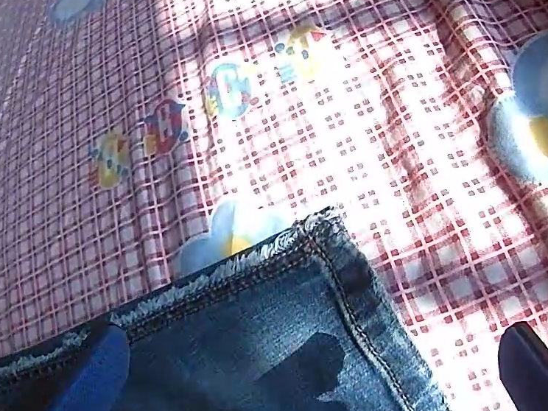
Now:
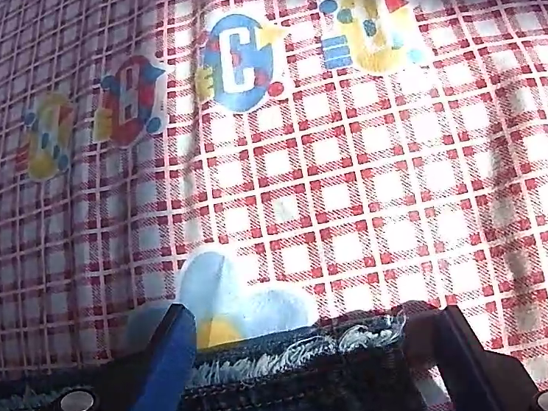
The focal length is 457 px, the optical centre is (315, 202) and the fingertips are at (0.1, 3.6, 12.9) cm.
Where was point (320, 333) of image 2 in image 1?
[295, 227]
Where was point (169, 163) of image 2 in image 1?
[196, 156]
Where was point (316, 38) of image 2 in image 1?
[274, 67]
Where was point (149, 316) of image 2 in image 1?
[194, 245]
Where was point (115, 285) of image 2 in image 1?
[169, 235]
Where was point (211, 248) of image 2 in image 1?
[227, 197]
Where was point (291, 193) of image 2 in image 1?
[271, 156]
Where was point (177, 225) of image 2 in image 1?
[205, 190]
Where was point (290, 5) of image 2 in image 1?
[257, 51]
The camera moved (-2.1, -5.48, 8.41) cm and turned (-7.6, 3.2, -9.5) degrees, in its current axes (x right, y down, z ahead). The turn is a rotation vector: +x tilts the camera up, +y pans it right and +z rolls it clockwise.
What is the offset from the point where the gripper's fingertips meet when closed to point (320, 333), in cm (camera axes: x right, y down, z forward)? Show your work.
In image 1: (295, 227)
Lens distortion: small
With the camera's turn undone = (295, 227) rotated by (7.6, -3.2, 9.5) degrees = (271, 161)
Disparity in y = 161 - 333 = -172 px
Pixels from centre = 161 - 202 = -41 px
Depth = (focal length × move down - pixels from centre × move ahead) / disparity = (457 × (-5.48) - (-41) × 8.41) / (-172) = (-2504.36 - (-344.81)) / (-172) = -2159.55 / (-172) = 12.6 cm
Right of the camera = (x - centre x) × depth / focal length = (320 - 315) × 12.6 / 457 = 0.1 cm
Down from the camera = (y - centre y) × depth / focal length = (333 - 202) × 12.6 / 457 = 3.6 cm
Offset = (right, down, depth) - fingertips = (0.1, 3.6, 12.6) - (0.1, 3.6, 12.9) = (0.0, 0.0, -0.3) cm
Between the fingers? yes
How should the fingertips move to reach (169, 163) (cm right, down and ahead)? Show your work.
In image 1: (196, 156)
Lens distortion: small
With the camera's turn undone = (196, 156) rotated by (7.6, -3.2, 9.5) degrees = (180, 70)
Disparity in y = 70 - 163 = -93 px
Pixels from centre = 70 - 202 = -132 px
Depth = (focal length × move down - pixels from centre × move ahead) / disparity = (457 × (-5.48) - (-132) × 8.41) / (-93) = (-2504.36 - (-1110.12)) / (-93) = -1394.24 / (-93) = 15.0 cm
Right of the camera ≈ -5.0 cm
Down from the camera ≈ -1.3 cm
Offset = (right, down, depth) - fingertips = (-5.0, -1.3, 15.0) - (0.1, 3.6, 12.9) = (-5.1, -4.9, 2.1) cm
Between the fingers? no
